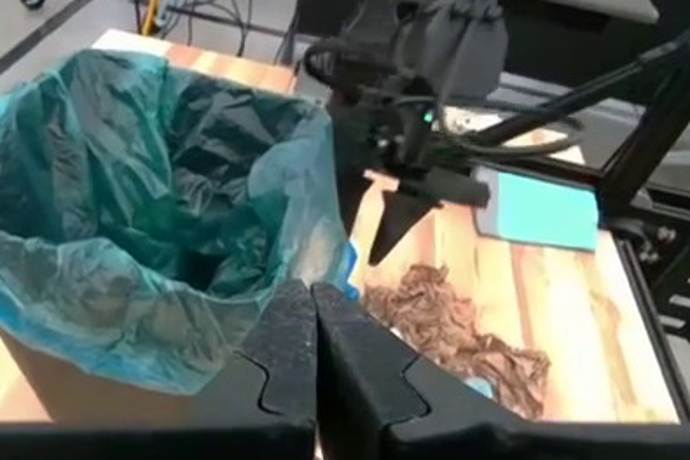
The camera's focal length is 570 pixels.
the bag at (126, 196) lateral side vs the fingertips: Left.
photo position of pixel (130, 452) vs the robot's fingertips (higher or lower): Lower.
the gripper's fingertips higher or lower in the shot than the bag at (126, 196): Lower.
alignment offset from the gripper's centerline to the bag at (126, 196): Left: 109 mm; down: 70 mm.
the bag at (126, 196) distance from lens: 401 mm.
